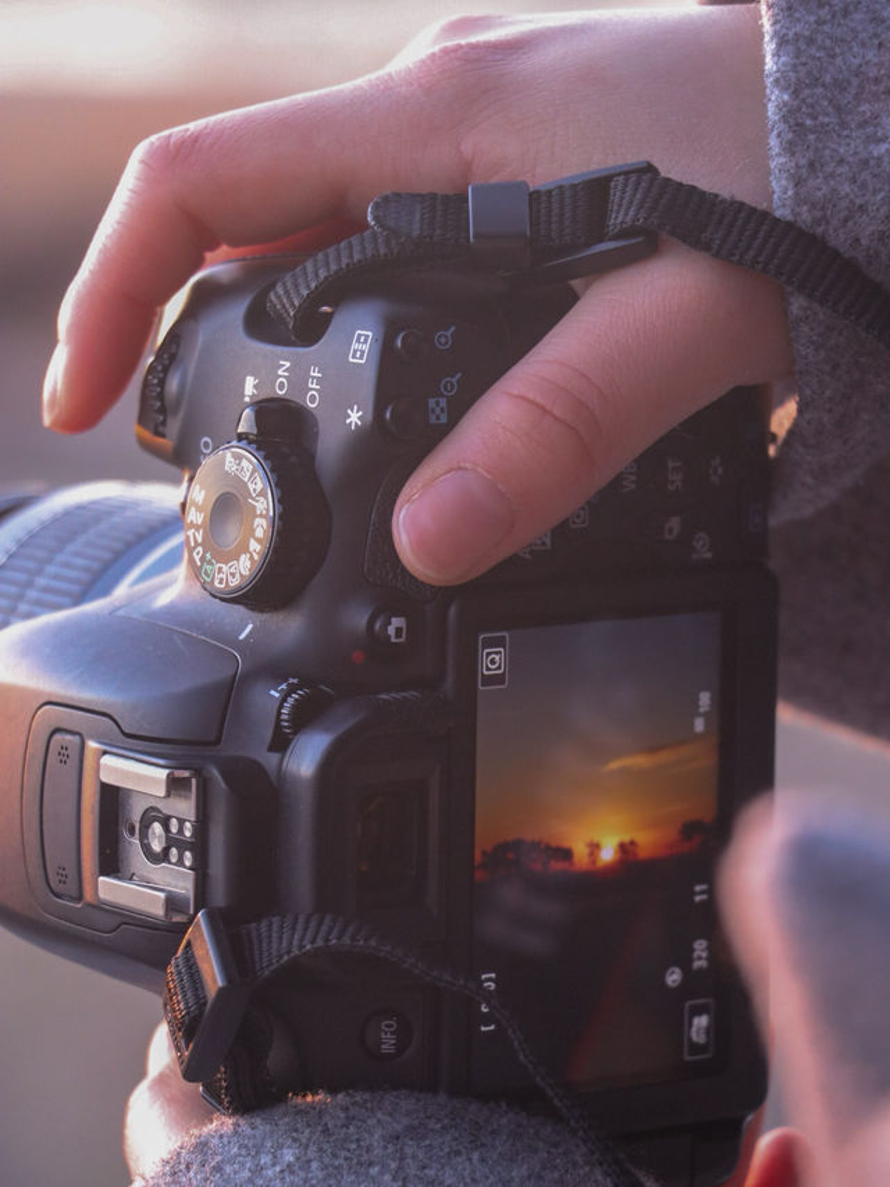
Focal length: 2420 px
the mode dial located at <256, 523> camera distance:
30.6 cm
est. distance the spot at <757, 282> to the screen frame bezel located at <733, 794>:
7.3 cm
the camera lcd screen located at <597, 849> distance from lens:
32.3 cm
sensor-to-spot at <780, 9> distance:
30.1 cm
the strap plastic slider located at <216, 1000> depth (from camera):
29.4 cm
